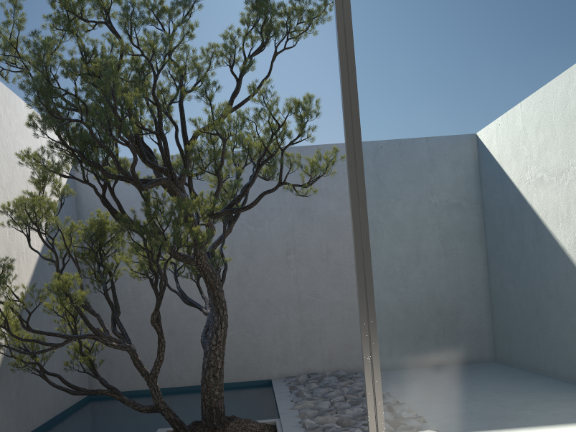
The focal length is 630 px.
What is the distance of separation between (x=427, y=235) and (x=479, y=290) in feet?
0.67

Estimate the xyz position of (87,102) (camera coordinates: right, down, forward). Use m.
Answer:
(-1.43, -0.81, 4.58)

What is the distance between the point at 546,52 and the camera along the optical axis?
5.95ft

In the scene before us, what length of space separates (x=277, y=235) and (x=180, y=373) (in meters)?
2.00

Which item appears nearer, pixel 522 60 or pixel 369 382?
pixel 369 382

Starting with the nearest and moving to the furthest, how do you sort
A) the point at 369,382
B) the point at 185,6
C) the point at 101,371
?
the point at 369,382, the point at 185,6, the point at 101,371

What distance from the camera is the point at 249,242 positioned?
7.57 m

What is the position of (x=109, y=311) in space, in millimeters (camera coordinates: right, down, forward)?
(-2112, 1129, 7375)

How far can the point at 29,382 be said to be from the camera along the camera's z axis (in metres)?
5.35

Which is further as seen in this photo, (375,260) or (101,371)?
(101,371)

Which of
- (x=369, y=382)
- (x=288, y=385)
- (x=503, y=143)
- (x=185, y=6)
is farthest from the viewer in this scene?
(x=288, y=385)

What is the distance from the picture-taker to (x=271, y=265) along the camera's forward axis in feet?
24.8

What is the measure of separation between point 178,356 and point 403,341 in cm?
603

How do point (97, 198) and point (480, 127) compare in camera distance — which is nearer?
point (480, 127)

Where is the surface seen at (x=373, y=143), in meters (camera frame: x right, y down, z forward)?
(0.23, -0.20, 1.75)

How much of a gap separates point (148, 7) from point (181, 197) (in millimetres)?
1304

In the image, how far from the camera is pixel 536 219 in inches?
69.1

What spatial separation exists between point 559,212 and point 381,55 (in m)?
0.65

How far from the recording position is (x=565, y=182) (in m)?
1.77

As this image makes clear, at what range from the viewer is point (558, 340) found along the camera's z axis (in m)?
1.72

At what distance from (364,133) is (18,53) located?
9.99 feet

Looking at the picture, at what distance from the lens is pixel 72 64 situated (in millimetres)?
3561

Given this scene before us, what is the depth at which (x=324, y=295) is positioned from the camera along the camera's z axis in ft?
24.8
